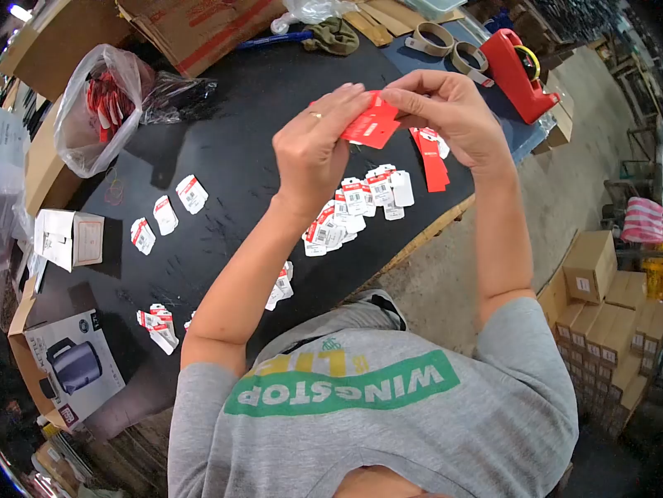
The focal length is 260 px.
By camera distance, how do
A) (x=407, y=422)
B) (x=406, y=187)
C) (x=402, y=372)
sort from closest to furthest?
(x=407, y=422) → (x=402, y=372) → (x=406, y=187)

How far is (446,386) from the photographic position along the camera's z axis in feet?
0.637

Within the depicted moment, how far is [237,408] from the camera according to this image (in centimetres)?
18.6

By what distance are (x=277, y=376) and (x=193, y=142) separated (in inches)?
15.82

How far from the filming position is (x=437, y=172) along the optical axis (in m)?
0.383

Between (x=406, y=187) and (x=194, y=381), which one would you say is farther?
(x=406, y=187)

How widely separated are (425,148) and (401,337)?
30.2 centimetres

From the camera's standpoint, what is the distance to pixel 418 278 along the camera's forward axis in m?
1.206

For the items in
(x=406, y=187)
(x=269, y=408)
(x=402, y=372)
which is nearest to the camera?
(x=269, y=408)

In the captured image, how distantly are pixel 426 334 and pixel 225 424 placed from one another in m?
1.259

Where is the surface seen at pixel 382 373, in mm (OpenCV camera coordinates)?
(52, 126, 233)

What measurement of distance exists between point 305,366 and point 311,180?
0.610 feet

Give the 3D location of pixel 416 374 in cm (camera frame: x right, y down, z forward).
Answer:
(8.4, 12.4, 22.0)

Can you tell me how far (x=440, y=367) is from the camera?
8.50 inches

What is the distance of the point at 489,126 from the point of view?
169 millimetres

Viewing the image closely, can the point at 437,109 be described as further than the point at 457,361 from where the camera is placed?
No

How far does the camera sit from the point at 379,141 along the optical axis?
0.603ft

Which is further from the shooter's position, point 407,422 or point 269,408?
point 269,408

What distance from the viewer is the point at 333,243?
1.293 feet

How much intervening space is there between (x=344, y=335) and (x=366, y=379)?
0.081 meters

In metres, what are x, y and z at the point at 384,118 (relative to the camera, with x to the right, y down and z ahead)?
(0.045, -0.110, 0.194)

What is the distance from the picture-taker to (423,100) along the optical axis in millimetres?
176

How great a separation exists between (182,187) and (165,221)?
6.8 centimetres
